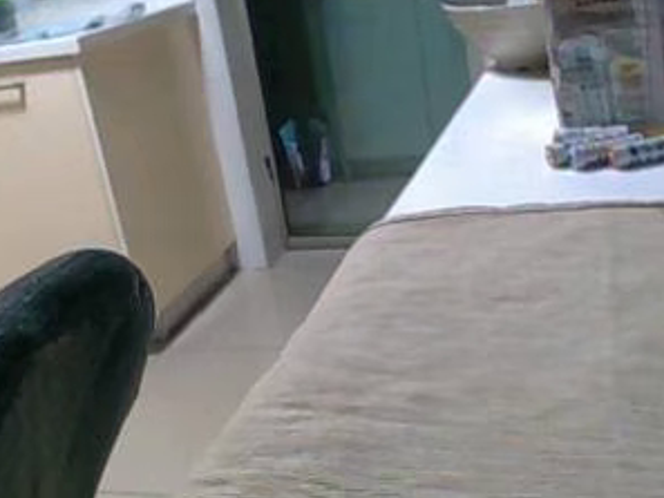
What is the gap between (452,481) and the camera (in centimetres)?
26.2

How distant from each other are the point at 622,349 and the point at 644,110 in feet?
0.899

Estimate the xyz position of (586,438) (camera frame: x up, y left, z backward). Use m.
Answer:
(-0.058, -0.077, -0.270)

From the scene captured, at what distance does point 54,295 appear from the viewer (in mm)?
83

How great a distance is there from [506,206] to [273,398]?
0.208 m

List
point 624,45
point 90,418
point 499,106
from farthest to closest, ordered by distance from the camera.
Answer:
1. point 499,106
2. point 624,45
3. point 90,418

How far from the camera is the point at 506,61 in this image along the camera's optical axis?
79.6cm

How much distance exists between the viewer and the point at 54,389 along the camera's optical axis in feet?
0.256

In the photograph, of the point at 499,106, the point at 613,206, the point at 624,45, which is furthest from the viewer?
the point at 499,106

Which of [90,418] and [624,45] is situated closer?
[90,418]

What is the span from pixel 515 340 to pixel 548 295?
4.1cm

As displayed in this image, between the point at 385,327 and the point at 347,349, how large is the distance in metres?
0.022

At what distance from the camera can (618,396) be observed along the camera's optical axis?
0.949 ft

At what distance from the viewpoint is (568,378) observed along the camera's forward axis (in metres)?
0.305

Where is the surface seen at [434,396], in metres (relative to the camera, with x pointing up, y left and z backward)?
(-0.051, -0.036, -0.308)

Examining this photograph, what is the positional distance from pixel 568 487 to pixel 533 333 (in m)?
0.096

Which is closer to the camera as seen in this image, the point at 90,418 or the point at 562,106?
the point at 90,418

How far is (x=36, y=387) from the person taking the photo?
7.4 centimetres

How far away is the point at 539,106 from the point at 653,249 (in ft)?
0.968

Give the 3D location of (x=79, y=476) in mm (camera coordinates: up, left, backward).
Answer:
(-22, 24, -86)

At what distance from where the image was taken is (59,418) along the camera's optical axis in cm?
7.9

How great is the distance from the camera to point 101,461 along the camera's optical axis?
0.093 metres
